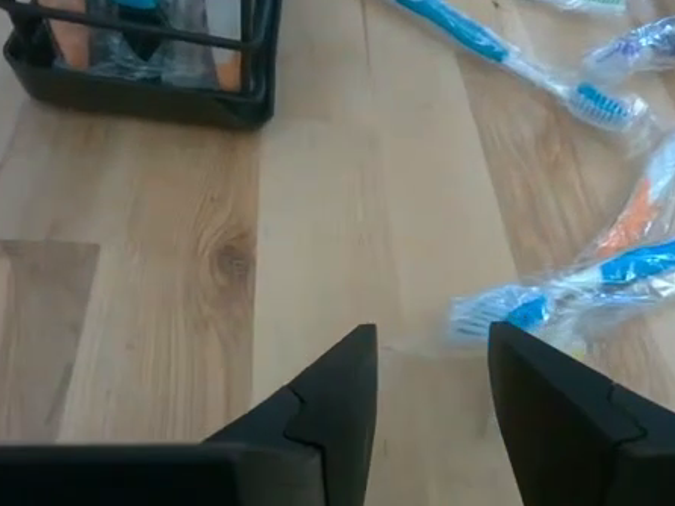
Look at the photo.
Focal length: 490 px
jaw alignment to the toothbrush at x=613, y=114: Right by 86 millimeters; up by 41 millimeters.
